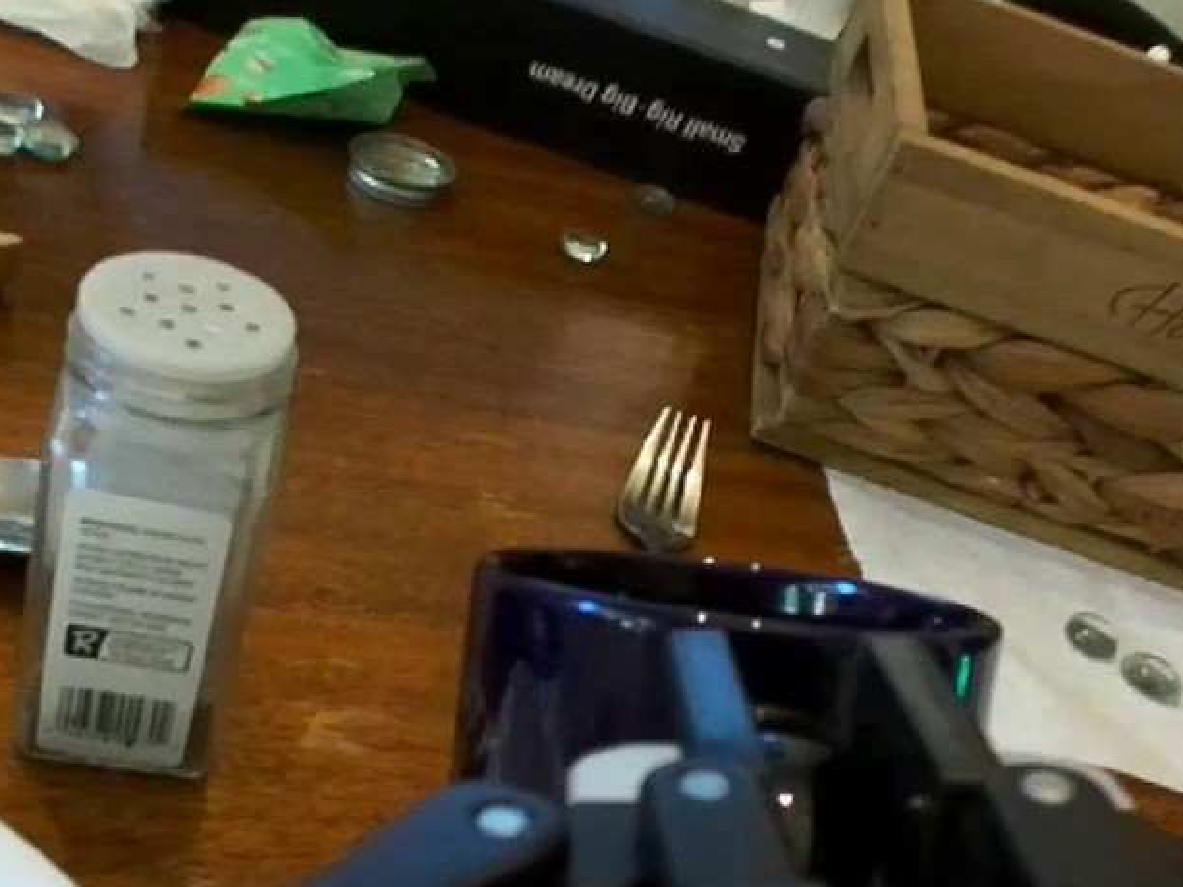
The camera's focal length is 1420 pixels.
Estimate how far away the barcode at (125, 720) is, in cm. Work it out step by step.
Physical size ~ 2.4 cm
Edges: (55, 710), (173, 727)
Apparent size = sqrt((173 - 55)**2 + (727 - 710)**2) = 119 px
Depth = focal length * physical size / apparent size = 1420 * 2.4 / 119 = 28.6 cm
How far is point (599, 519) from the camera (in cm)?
43.6
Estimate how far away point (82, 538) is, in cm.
26.5
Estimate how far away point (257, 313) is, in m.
0.267
